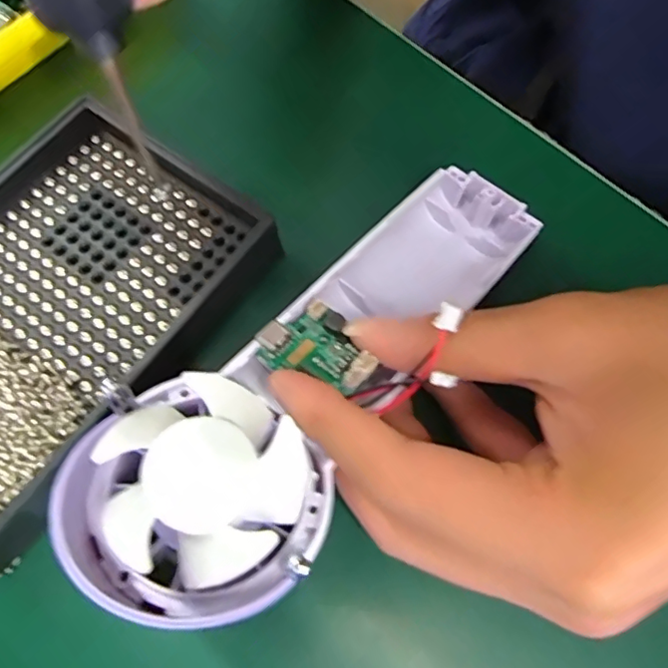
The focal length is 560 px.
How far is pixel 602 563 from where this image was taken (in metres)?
0.103

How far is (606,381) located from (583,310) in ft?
0.064

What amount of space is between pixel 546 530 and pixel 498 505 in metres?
0.010

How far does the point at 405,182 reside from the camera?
241 millimetres

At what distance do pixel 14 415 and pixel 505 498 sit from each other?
144 mm

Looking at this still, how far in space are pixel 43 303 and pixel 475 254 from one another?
5.88 inches

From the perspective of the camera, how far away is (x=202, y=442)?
135 millimetres

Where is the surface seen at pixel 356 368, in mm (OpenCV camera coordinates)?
(7, 10, 163)

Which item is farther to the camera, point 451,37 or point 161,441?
point 451,37

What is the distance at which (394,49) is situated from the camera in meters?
0.242

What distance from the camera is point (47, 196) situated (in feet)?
0.660

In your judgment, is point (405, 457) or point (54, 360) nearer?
point (405, 457)

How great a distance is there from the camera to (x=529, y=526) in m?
0.110

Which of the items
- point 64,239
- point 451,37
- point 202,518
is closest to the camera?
point 202,518

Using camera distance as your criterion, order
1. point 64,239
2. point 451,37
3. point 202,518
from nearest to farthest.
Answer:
point 202,518 < point 64,239 < point 451,37

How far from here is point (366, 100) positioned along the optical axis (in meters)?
0.240

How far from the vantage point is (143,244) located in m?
0.195

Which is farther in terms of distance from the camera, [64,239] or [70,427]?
[64,239]

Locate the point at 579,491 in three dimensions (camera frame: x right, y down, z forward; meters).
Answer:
(0.049, 0.031, 0.112)

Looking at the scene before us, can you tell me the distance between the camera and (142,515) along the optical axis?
0.126 metres

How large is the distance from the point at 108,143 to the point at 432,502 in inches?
6.88

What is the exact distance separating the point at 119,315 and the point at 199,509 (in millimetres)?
84

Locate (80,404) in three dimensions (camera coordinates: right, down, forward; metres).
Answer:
(-0.078, 0.022, 0.173)
